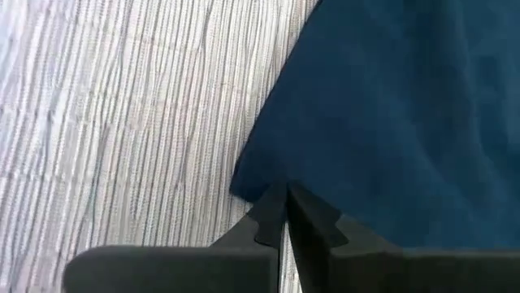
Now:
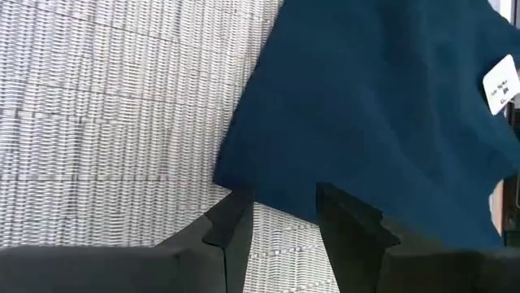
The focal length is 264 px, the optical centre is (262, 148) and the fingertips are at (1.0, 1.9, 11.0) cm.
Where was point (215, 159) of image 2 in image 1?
[233, 169]
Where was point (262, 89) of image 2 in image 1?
[286, 101]
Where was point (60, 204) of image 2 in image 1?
[79, 207]
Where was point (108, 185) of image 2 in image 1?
[126, 191]
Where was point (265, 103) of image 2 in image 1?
[288, 114]
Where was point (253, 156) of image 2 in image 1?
[273, 167]
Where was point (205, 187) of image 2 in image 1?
[221, 198]
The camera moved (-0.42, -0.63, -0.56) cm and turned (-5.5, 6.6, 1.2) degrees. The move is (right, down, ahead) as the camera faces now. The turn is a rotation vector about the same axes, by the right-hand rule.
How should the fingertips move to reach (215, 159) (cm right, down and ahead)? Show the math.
Match in image 1: (233, 169)
Lens distortion: small
Without the rotation = (233, 169) rotated by (5.5, -6.6, -1.2) degrees = (202, 145)
Shift in y = 145 - 159 = -14 px
Pixels from centre = 145 - 148 = -3 px
Depth = (focal length × move down - pixels from centre × move ahead) / shift = (264 × (-0.63) - (-3) × (-0.56)) / (-14) = (-166.32 - 1.68) / (-14) = -168 / (-14) = 12.0 cm
Right of the camera = (x - centre x) × depth / focal length = (215 - 262) × 12.0 / 264 = -2.1 cm
Down from the camera = (y - centre y) × depth / focal length = (159 - 148) × 12.0 / 264 = 0.5 cm
Offset = (right, down, depth) - fingertips = (-2.1, 0.5, 12.0) - (1.0, 1.9, 11.0) = (-3.1, -1.4, 1.0) cm
Between the fingers? maybe
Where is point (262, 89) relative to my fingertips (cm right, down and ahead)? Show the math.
Match in image 1: (286, 101)
Lens distortion: small
Without the rotation = (286, 101) rotated by (5.5, -6.6, -1.2) degrees = (254, 74)
Shift in y = 74 - 89 = -15 px
Pixels from centre = 74 - 148 = -74 px
Depth = (focal length × move down - pixels from centre × move ahead) / shift = (264 × (-0.63) - (-74) × (-0.56)) / (-15) = (-166.32 - 41.44) / (-15) = -207.76 / (-15) = 13.9 cm
Right of the camera = (x - centre x) × depth / focal length = (262 - 262) × 13.9 / 264 = 0.0 cm
Down from the camera = (y - centre y) × depth / focal length = (89 - 148) × 13.9 / 264 = -3.1 cm
Offset = (right, down, depth) - fingertips = (0.0, -3.1, 13.9) - (1.0, 1.9, 11.0) = (-1.0, -5.0, 2.9) cm
Between the fingers? no
